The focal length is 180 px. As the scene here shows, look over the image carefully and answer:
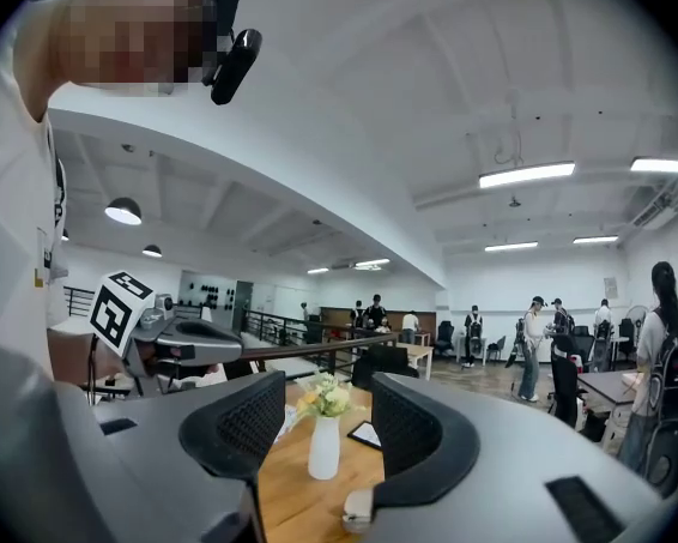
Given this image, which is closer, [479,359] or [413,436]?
[413,436]

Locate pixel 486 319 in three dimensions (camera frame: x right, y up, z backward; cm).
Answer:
(414.8, -128.3, -415.2)

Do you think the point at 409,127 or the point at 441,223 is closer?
the point at 409,127

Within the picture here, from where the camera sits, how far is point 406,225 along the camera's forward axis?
9.634ft

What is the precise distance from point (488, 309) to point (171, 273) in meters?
9.353

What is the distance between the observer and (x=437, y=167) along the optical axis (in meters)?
2.543

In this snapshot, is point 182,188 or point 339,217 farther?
point 182,188

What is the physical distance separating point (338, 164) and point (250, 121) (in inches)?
36.55

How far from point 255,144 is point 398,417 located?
1.533 metres

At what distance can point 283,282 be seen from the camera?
6.254 m

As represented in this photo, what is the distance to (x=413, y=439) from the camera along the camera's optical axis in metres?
0.046

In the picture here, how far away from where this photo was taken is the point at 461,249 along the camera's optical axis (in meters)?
4.763

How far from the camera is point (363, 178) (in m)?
2.056

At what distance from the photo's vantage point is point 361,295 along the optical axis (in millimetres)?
6611

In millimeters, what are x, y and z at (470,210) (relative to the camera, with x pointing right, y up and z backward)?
(2821, 1345, -3347)

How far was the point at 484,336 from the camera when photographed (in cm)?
409.8

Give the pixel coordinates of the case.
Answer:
(357, 506)

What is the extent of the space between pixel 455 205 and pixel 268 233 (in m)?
5.020
